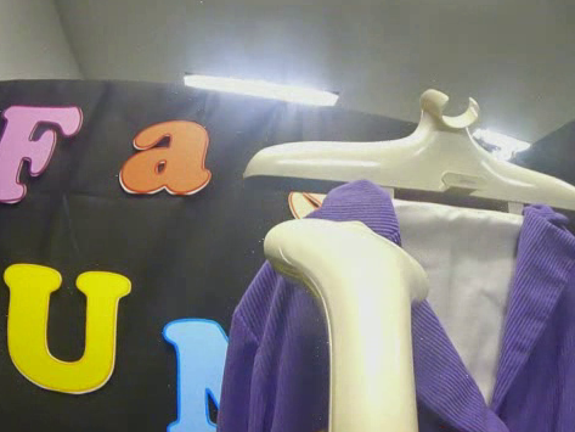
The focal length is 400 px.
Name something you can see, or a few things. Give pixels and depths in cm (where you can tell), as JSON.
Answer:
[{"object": "steamer", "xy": [367, 394], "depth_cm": 10.8}, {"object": "white hanger", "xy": [422, 163]}, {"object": "jacket", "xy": [556, 370], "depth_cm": 24.8}]

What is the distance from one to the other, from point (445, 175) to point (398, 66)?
2.417m

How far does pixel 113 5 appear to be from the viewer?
1788 millimetres

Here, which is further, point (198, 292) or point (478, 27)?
point (478, 27)

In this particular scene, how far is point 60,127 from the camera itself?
0.891 meters

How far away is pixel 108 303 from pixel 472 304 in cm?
73.4

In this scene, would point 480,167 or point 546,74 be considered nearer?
point 480,167

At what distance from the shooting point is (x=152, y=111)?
99.7cm

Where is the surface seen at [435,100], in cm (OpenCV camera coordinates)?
(15.0, -14.6, 38.8)

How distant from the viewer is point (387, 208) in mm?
311

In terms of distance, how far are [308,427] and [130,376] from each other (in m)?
0.633

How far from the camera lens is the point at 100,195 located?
2.846 ft

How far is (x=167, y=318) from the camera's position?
79.4 cm

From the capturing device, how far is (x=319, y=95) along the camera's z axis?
9.452 ft

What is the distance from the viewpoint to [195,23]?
6.837 ft

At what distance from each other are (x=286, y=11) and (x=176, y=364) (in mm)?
2092

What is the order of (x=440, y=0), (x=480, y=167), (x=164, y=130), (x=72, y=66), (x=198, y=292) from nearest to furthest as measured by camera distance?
(x=480, y=167), (x=198, y=292), (x=164, y=130), (x=440, y=0), (x=72, y=66)

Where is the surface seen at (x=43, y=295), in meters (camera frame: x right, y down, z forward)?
(-0.544, 0.169, 0.737)
